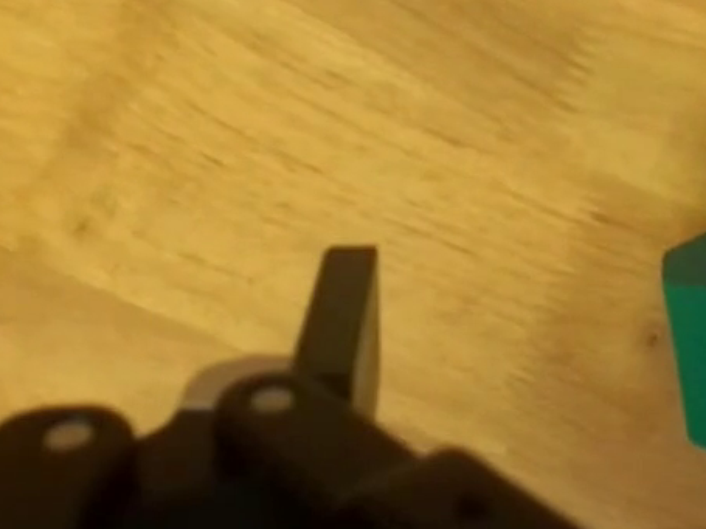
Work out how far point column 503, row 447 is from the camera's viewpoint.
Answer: 0.279 m.
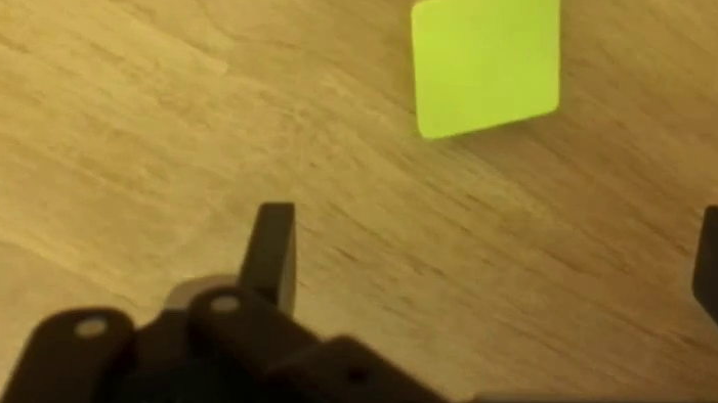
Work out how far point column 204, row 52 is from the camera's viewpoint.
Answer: 0.188 m.
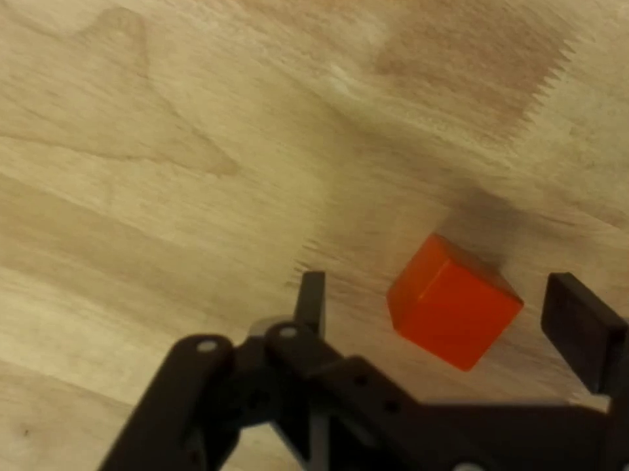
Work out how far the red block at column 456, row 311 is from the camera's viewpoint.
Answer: 0.153 m.
